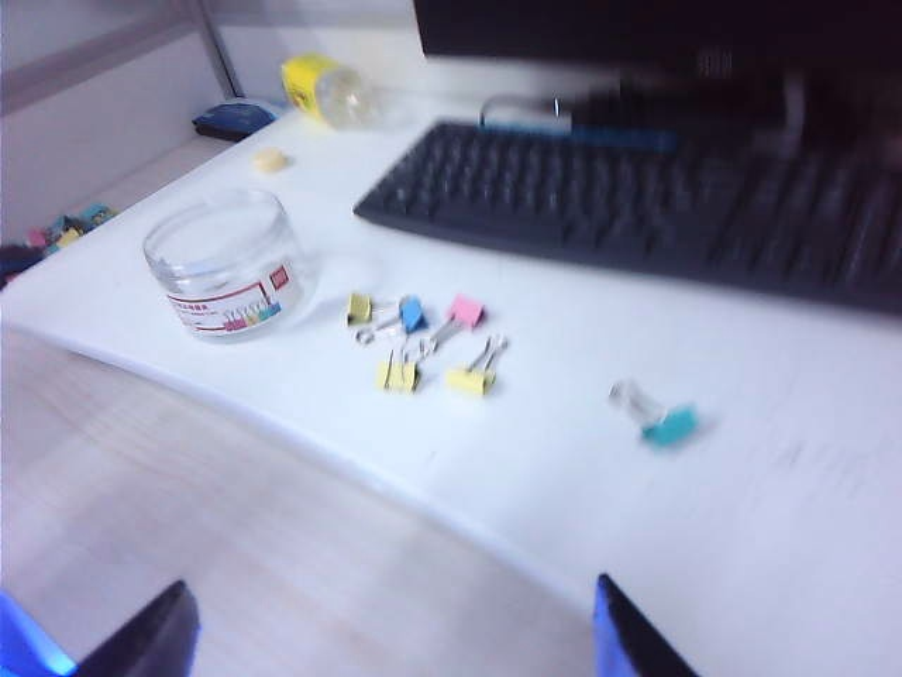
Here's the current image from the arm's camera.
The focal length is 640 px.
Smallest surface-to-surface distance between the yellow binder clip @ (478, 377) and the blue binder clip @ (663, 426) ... 6.6 cm
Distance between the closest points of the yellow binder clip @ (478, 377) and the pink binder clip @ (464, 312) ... 1.5 cm
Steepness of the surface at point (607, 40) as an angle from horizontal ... 89 deg
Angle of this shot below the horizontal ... 40 deg
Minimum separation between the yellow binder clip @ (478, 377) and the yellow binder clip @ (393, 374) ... 1.9 cm
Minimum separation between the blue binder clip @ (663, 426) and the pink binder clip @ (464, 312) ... 10.1 cm
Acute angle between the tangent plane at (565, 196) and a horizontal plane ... 7 deg
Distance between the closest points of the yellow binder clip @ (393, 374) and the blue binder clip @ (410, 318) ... 1.9 cm
